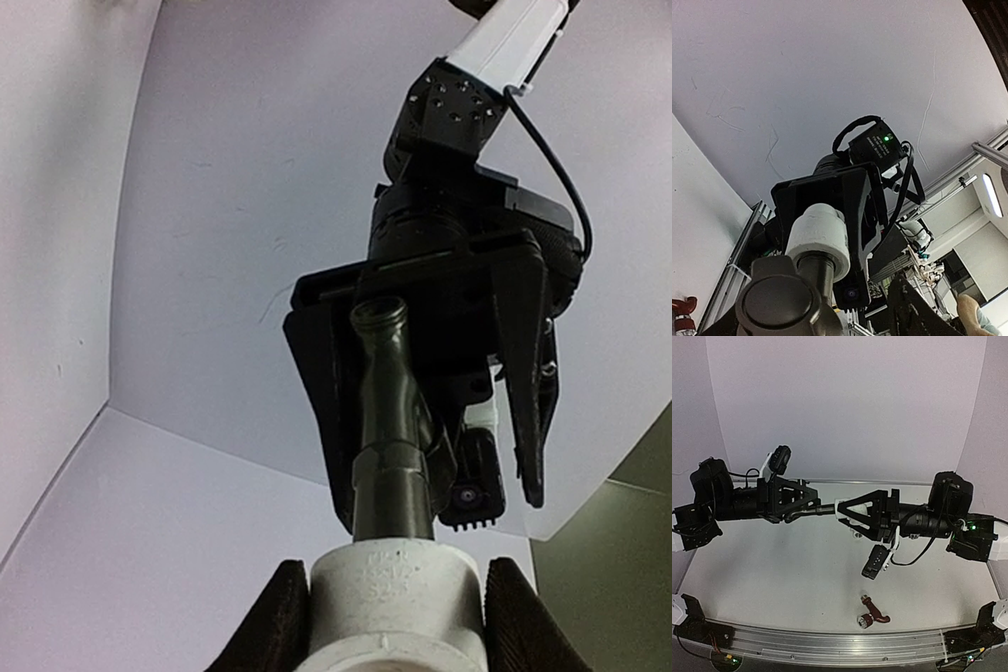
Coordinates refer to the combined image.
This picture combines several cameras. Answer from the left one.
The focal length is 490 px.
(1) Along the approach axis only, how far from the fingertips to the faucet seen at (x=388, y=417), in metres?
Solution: Something like 0.038 metres.
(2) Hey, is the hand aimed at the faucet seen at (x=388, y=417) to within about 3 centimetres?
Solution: yes
